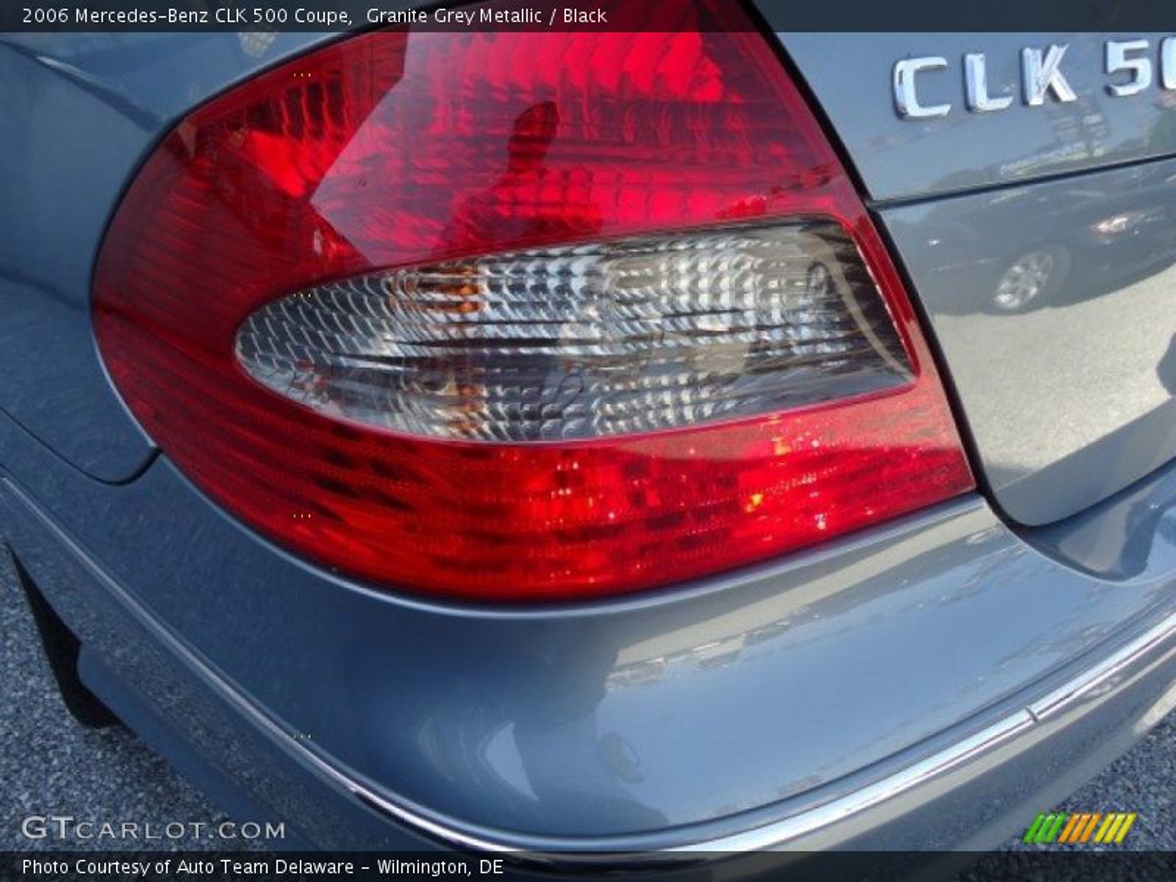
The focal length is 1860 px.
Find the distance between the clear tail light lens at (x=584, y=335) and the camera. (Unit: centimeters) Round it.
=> I'd estimate 77 cm.
